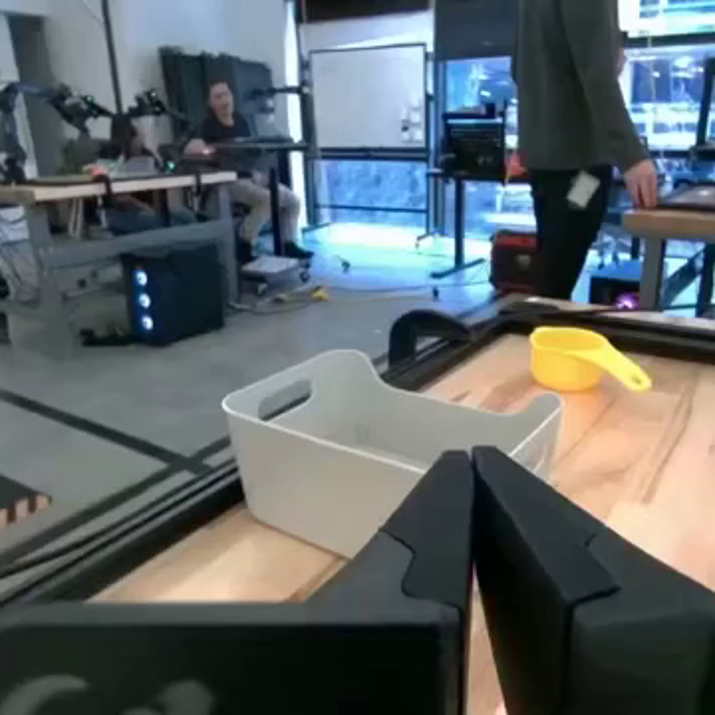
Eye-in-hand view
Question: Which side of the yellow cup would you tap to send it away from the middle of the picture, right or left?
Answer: left

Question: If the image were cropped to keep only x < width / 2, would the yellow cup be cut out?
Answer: yes

